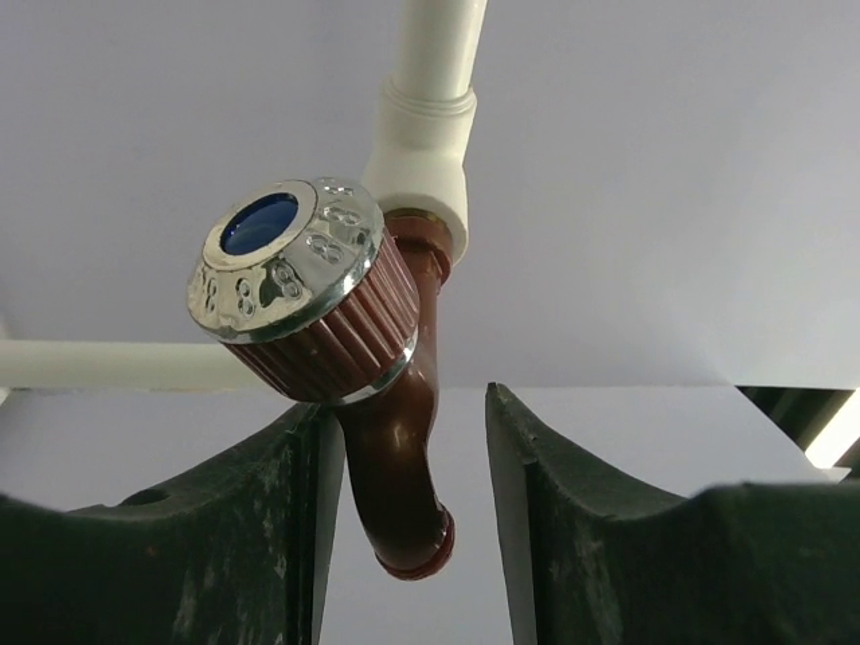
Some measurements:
How far are the pincers' tips from the pipe at column 386, row 429, in inches? Return JSON.
Answer: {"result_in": 1.4}
